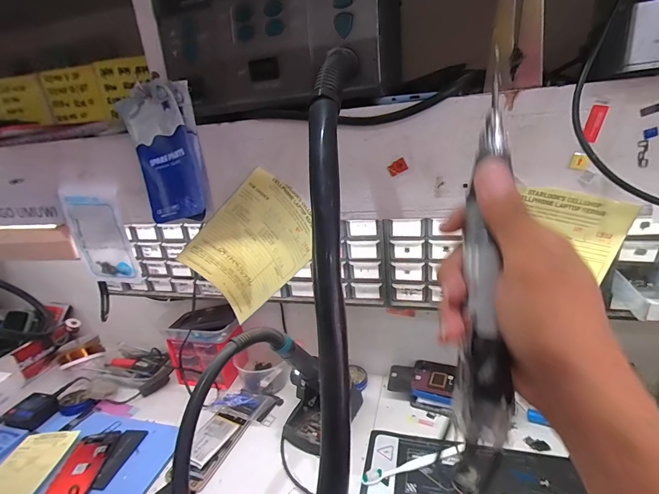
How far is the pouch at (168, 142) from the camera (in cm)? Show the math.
Edges: (148, 81), (178, 221)
Physical span across the line of sight ~ 13.5 cm
Span in pixels = sqrt((178 - 148)**2 + (221 - 81)**2) = 143 px
Focal length ~ 360 px
Depth = focal length * physical span / span in pixels = 360 * 13.5 / 143 = 34.0 cm
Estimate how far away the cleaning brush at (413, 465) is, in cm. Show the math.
Edges: (362, 480), (464, 446)
Physical span across the line of sight ~ 16.9 cm
Span in pixels = sqrt((464 - 362)**2 + (480 - 446)**2) = 108 px
Depth = focal length * physical span / span in pixels = 360 * 16.9 / 108 = 56.3 cm
